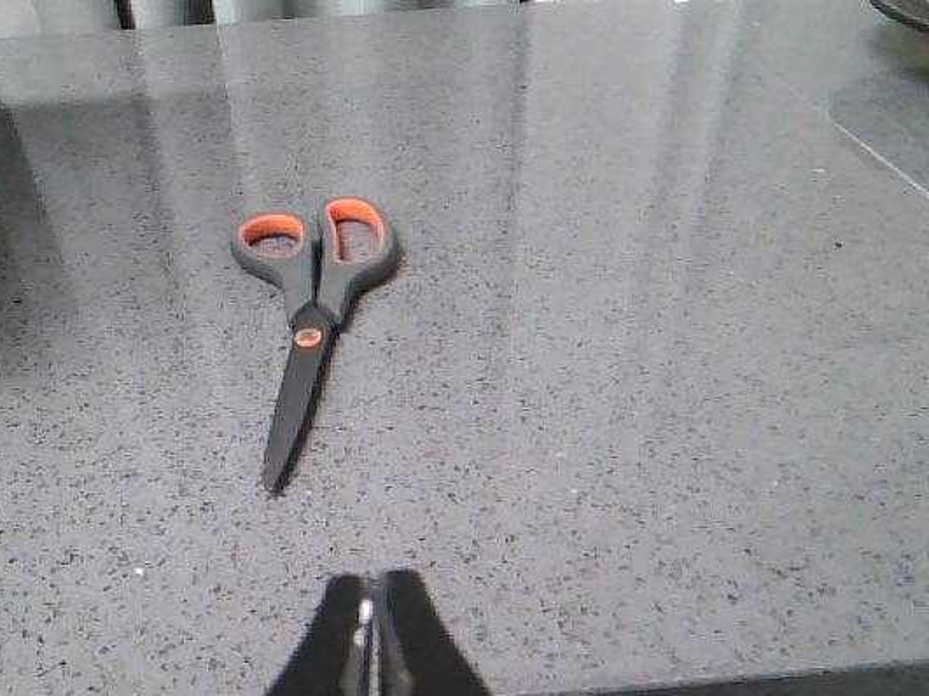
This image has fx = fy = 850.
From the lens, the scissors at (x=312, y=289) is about 37.1 centimetres away.
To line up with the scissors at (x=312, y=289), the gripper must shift left.
